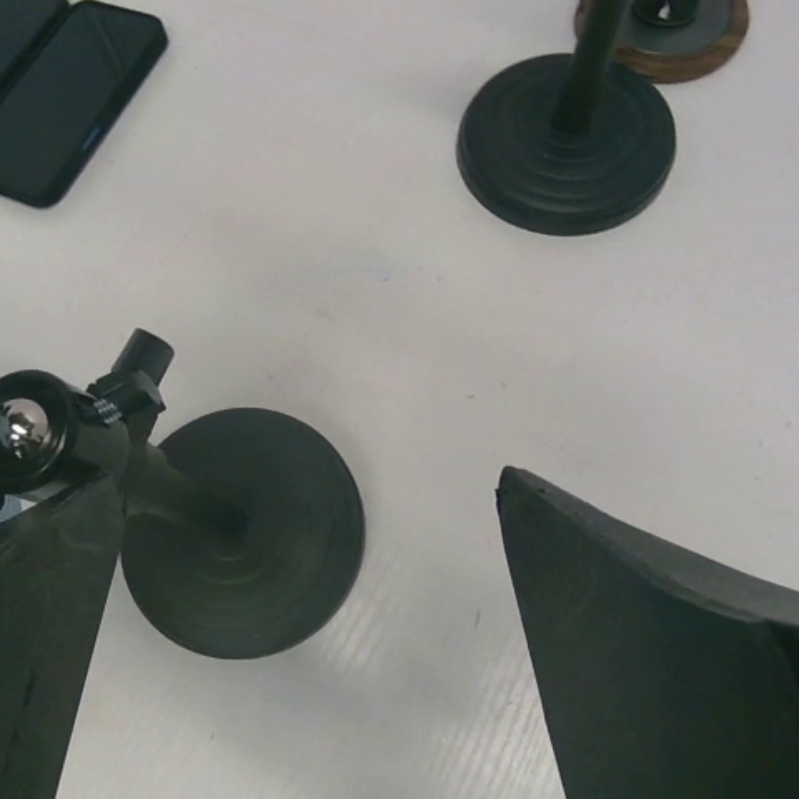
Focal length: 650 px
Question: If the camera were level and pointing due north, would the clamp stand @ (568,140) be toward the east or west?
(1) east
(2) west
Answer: (1)

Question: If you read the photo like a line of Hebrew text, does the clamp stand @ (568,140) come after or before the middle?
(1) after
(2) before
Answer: (2)

